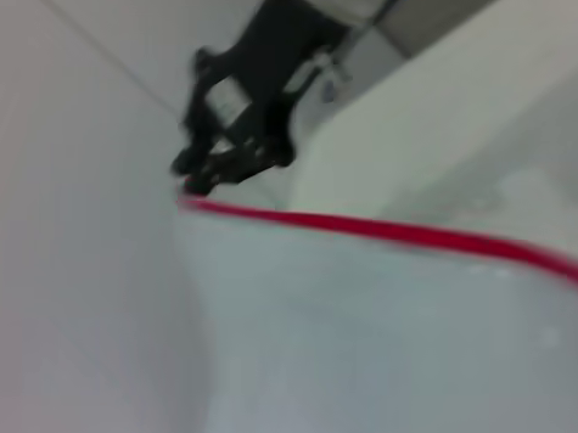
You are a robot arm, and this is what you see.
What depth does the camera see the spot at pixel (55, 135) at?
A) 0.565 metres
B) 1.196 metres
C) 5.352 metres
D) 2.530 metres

A

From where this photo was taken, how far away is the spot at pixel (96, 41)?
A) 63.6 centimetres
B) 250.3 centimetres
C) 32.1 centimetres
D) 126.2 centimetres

A

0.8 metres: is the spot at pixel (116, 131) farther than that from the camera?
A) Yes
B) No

B

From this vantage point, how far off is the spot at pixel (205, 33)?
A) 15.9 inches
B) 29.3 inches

B

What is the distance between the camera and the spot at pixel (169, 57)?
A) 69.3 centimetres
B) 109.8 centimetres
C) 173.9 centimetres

A

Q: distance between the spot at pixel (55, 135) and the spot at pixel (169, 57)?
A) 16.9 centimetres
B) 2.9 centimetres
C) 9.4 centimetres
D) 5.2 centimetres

A

